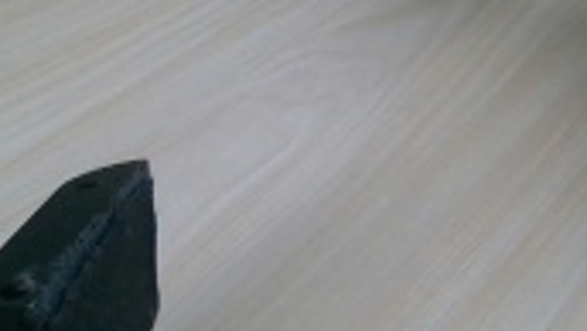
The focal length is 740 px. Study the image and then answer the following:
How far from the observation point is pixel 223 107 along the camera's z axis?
1.002ft

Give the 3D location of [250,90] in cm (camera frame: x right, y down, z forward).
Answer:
(-1.7, -3.2, 31.3)

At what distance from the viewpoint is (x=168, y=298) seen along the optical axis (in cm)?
26.0

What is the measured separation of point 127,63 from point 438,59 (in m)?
0.141

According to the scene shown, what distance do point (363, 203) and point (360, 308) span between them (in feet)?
0.147

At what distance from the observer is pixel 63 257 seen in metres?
0.075

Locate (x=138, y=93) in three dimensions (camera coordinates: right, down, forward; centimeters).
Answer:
(-6.2, -2.9, 30.1)

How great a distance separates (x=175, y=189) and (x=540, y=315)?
14.9 cm

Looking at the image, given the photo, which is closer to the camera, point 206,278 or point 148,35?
point 206,278

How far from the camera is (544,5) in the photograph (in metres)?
0.381

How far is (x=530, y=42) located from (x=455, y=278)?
14.2 cm

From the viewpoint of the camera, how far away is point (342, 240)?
285 mm

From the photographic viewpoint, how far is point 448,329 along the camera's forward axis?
10.80 inches

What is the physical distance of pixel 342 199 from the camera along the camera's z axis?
0.966 ft

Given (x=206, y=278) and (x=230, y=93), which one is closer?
(x=206, y=278)

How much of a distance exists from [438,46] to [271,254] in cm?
13.9

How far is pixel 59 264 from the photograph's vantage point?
0.242 ft

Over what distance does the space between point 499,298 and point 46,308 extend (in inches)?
9.57

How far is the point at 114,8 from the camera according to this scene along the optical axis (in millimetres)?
320

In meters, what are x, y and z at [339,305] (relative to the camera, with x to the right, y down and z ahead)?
(0.017, 0.051, 0.271)
